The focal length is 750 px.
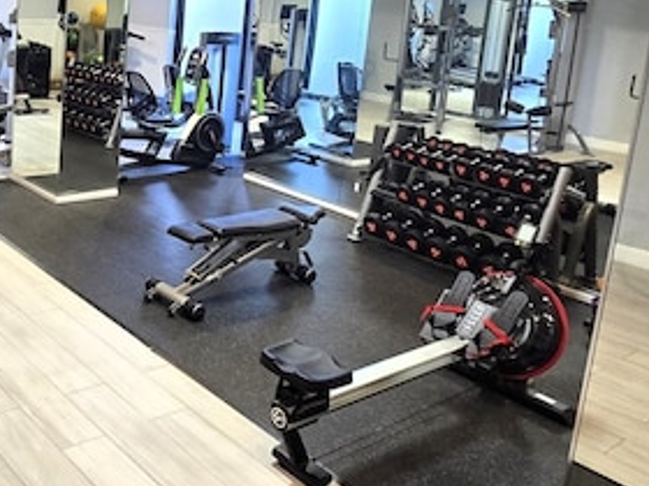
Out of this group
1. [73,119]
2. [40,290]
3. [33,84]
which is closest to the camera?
[40,290]

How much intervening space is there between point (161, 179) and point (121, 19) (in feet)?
4.95

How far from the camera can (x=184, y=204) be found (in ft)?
19.1

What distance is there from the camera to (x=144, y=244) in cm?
480

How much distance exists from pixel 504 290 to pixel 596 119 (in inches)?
243

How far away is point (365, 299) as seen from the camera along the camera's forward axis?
4.45 meters

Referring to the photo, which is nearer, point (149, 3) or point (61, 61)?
point (61, 61)

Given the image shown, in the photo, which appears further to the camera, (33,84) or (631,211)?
(33,84)

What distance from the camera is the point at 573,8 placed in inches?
262

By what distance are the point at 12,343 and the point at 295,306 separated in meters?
1.54

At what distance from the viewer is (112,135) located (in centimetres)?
628

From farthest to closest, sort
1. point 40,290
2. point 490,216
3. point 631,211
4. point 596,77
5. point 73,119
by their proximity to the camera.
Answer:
point 596,77
point 73,119
point 490,216
point 40,290
point 631,211

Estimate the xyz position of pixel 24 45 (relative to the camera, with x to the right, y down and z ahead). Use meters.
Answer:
(-2.39, -1.57, 5.58)

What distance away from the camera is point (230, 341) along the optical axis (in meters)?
3.67

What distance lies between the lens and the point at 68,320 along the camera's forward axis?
3.58 meters

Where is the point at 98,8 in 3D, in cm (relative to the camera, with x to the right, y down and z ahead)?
(-181, -190, 572)

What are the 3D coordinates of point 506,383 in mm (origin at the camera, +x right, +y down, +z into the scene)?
(751, 583, 3621)

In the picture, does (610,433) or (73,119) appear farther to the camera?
(73,119)

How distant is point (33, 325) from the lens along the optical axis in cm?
347

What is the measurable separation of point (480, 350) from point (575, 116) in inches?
245

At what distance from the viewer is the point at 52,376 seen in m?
3.07

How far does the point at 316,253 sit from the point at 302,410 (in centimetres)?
254

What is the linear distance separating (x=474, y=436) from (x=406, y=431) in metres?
0.26
